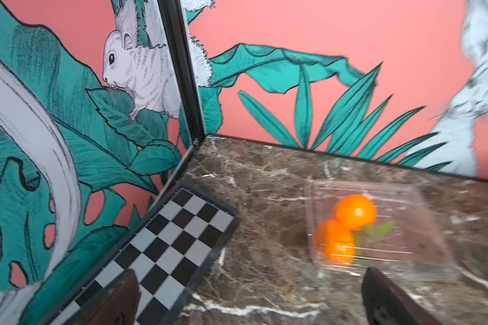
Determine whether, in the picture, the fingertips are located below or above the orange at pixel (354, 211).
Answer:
Below
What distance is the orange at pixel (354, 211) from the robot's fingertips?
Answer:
10.7 inches
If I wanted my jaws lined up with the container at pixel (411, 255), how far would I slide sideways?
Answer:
Right 9.4 inches
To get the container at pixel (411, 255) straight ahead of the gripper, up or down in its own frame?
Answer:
Down
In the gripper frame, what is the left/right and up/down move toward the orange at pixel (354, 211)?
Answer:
Right 5.9 inches, down 5.0 inches
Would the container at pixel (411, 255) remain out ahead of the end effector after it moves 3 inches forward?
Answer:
Yes
